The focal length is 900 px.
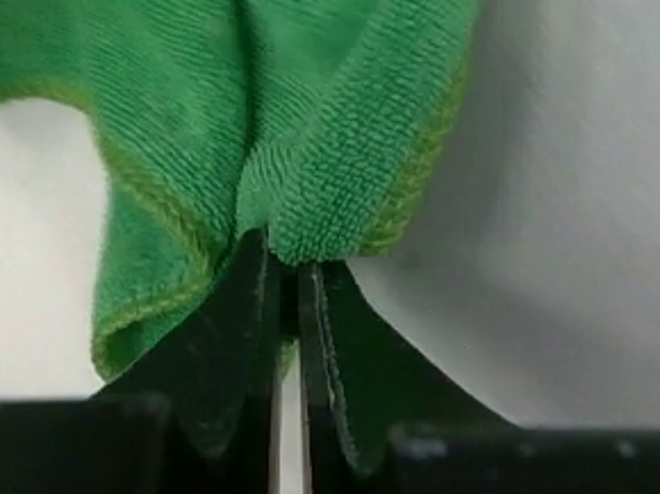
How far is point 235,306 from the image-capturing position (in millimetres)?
108

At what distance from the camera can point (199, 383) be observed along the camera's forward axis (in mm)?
85

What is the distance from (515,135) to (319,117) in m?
0.038

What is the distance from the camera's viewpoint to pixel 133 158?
14.8cm

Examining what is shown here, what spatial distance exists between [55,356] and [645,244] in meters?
0.151

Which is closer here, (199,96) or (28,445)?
(28,445)

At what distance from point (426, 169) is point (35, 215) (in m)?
0.121

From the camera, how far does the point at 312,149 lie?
128 millimetres

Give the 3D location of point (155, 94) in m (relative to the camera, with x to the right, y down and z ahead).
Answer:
(-0.029, -0.026, 0.149)

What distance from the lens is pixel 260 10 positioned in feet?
0.477

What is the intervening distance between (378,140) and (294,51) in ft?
0.086

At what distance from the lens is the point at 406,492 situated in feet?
0.112

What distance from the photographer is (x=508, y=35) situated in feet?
0.467

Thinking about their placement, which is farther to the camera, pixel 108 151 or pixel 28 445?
pixel 108 151

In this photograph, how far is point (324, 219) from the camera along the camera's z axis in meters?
0.129

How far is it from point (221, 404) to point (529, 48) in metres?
0.087

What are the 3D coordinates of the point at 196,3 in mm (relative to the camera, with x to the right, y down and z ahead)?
(-22, -41, 146)

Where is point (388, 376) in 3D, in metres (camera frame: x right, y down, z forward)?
(0.005, 0.012, 0.087)

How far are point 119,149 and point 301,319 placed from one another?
0.059 metres

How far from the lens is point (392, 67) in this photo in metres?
0.126
